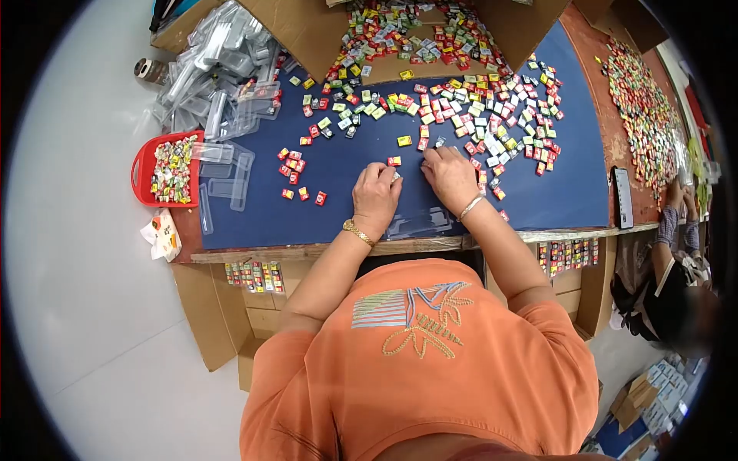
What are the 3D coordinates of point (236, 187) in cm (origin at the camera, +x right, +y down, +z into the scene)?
(-31.2, -12.1, 49.9)

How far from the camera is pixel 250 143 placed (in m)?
0.483

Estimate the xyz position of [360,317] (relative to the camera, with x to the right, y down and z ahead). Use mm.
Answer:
(-7, 88, 253)

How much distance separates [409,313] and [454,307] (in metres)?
0.050

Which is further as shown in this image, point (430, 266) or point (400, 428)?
point (430, 266)

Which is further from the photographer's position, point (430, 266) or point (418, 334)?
point (430, 266)

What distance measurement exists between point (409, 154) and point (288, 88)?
0.325 m

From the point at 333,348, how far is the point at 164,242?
2.156 ft

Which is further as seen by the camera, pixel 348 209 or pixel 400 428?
pixel 348 209

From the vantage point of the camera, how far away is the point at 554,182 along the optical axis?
38.6cm

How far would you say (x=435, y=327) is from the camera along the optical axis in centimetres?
22.8

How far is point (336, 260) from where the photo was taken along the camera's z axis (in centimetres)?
38.4

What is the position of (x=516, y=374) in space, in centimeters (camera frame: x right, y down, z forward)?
(14.0, 12.8, 16.1)

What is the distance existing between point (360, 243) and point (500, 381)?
0.979 feet

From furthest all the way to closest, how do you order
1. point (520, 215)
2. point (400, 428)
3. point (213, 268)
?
point (213, 268) > point (520, 215) > point (400, 428)

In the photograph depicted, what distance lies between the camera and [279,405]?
0.171 meters

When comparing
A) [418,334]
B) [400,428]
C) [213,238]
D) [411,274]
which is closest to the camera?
[400,428]

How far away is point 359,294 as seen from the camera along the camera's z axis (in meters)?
0.337

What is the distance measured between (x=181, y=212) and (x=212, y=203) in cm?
15.5

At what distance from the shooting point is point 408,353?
211 millimetres

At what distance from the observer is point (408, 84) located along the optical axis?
0.414 metres

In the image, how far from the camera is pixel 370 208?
0.397 meters

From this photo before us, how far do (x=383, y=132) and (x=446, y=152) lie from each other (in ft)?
0.457
